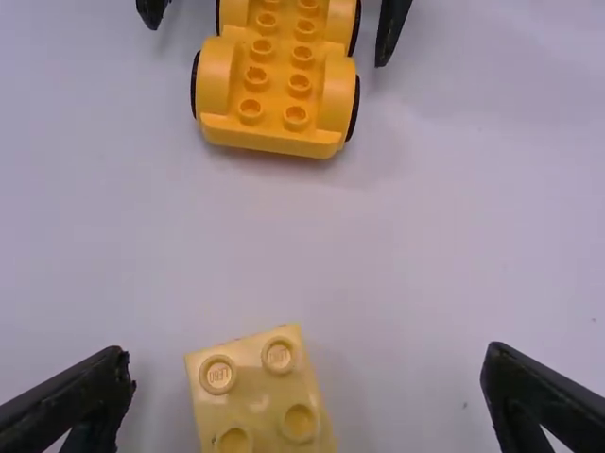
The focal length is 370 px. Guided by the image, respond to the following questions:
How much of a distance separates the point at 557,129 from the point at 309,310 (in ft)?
0.502

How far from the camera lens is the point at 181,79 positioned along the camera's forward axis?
0.163 meters

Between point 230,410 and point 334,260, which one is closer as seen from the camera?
point 230,410

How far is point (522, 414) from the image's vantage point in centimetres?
8.1

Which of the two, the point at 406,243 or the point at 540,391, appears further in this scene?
the point at 406,243

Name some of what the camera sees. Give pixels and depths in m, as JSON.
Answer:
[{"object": "pale brick", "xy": [255, 381], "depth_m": 0.096}]

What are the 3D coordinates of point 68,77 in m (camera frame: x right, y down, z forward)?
(-0.100, -0.065, 0.156)

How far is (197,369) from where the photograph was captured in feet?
0.314

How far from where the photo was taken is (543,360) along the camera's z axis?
0.420 ft

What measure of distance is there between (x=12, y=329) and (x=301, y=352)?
8.9cm

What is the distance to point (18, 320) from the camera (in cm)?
11.3

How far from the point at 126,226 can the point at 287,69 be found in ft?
0.274

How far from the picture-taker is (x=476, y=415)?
11.7 cm

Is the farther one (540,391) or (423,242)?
(423,242)

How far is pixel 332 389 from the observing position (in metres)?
0.116

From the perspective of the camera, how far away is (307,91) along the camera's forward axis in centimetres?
13.3

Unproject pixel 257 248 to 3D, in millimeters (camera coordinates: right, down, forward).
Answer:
(-16, 6, 133)

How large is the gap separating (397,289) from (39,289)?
119mm
